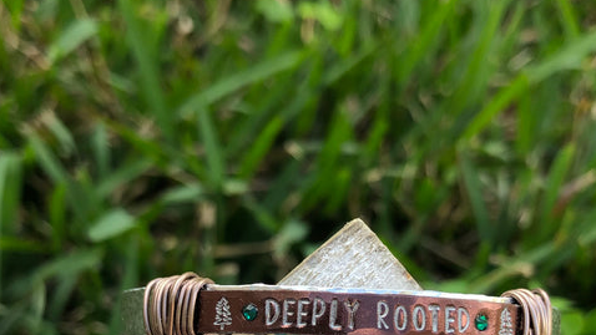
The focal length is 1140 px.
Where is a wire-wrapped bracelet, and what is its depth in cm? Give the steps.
Position in the image: (341, 314)
Edges: (124, 306), (557, 325)
Span in the image = sqrt((557 - 124)^2 + (325 - 306)^2) = 433 px
Actual span: about 6.1 cm
Distance = focal length * actual span / span in the image = 1140 * 6.1 / 433 = 16.1 cm
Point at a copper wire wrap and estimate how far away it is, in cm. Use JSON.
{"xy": [173, 311], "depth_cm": 16.3}
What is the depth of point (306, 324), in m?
0.155
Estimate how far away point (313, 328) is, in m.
0.154
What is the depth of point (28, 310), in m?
0.233
